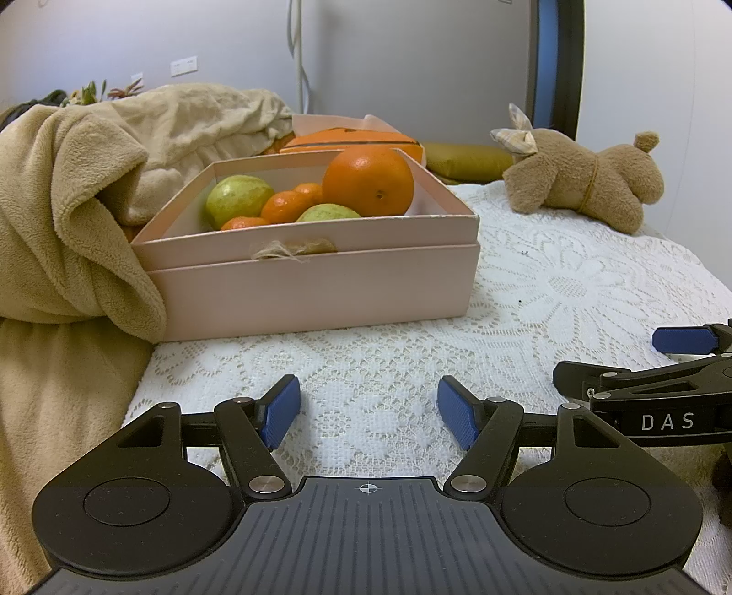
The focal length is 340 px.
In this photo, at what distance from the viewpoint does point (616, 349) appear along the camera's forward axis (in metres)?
0.178

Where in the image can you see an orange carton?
(352, 140)

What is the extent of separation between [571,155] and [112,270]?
1.467 ft

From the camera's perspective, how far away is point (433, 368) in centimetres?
17.3

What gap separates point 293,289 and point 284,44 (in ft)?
5.843

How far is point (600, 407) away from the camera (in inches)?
3.71

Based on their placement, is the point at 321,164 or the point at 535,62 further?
the point at 535,62

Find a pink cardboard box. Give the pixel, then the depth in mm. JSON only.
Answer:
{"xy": [316, 279], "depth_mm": 174}

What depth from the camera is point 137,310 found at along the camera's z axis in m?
0.153

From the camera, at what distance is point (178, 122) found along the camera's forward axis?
0.898ft

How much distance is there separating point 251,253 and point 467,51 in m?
1.901

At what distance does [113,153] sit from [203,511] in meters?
0.177

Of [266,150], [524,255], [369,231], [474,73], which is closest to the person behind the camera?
[369,231]

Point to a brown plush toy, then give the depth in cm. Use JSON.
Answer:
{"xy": [590, 179], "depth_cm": 33.4}

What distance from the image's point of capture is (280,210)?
254 millimetres

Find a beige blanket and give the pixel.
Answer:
[69, 229]

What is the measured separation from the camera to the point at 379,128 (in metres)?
0.349

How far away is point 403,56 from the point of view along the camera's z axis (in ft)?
4.678

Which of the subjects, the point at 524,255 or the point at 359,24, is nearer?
the point at 524,255

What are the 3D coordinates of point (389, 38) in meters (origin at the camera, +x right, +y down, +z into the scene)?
(0.114, -1.339, 1.361)

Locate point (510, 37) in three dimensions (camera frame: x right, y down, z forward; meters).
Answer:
(0.796, -1.457, 1.340)
